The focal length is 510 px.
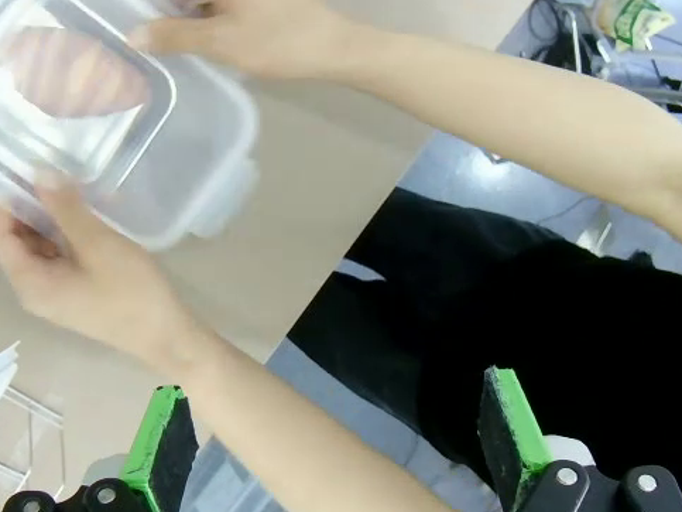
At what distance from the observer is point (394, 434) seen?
79.16 inches

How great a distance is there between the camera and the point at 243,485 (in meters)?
1.53

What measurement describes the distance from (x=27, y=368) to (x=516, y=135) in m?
0.46

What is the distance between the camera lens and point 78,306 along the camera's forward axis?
0.27 metres

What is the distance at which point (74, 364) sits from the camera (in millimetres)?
436

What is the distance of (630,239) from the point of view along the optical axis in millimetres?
2534

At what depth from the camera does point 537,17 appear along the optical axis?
5.976 ft

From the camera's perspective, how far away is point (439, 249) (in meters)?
0.69

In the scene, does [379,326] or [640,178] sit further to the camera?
[379,326]

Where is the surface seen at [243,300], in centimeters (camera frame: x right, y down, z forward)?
(-9.9, 4.5, 51.7)

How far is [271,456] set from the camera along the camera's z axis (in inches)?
11.73

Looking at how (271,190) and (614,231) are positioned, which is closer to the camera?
(271,190)

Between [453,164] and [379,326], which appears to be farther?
[453,164]

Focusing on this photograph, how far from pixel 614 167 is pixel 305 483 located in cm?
29.0

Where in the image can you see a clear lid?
(100,105)

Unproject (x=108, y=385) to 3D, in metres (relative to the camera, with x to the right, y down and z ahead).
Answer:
(-0.229, 0.126, 0.459)

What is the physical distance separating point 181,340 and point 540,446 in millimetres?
236

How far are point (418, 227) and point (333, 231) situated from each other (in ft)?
0.72
